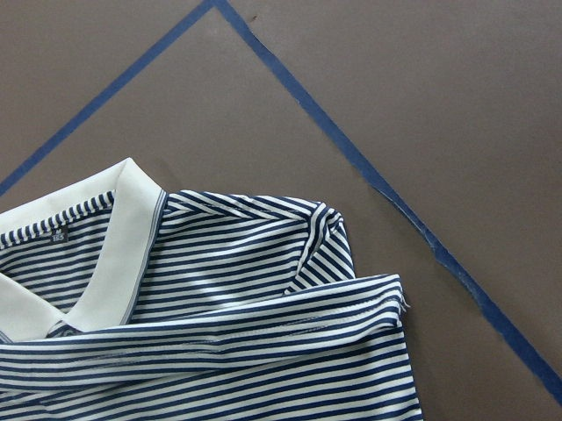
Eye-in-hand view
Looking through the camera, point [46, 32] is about 353 millimeters away.
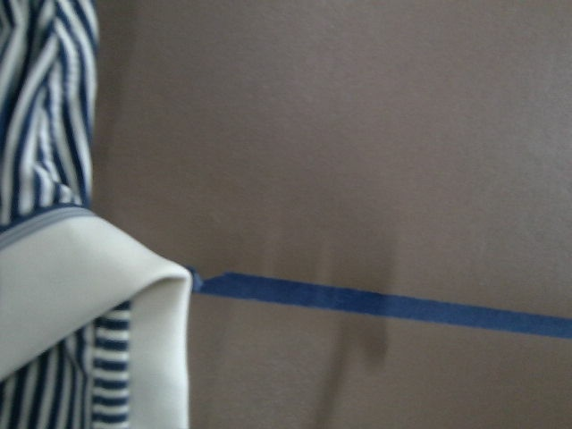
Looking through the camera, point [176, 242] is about 155 millimeters away.
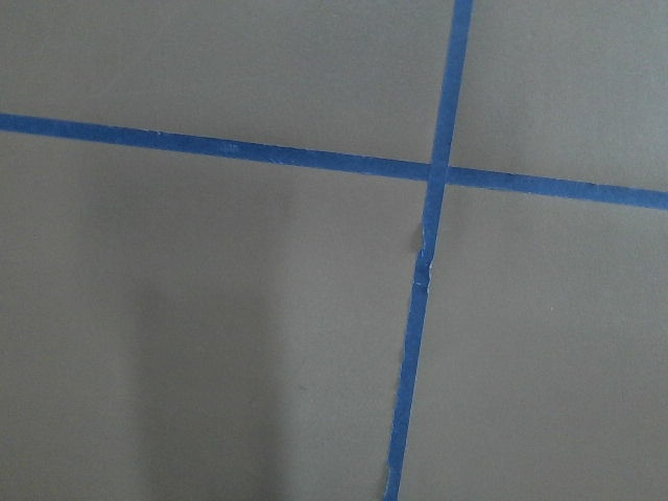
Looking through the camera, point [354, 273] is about 288 millimeters away.
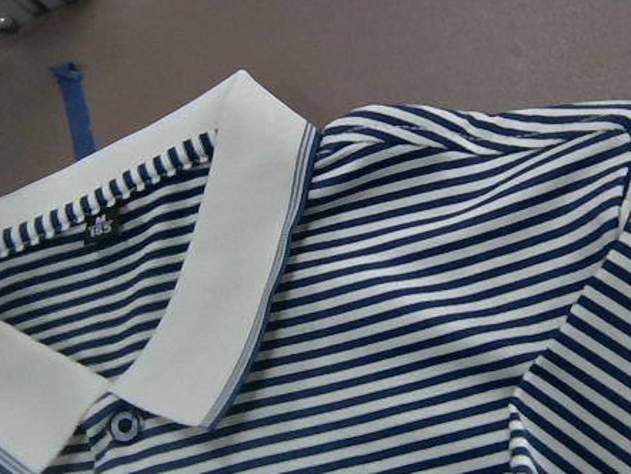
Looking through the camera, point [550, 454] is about 188 millimeters away.
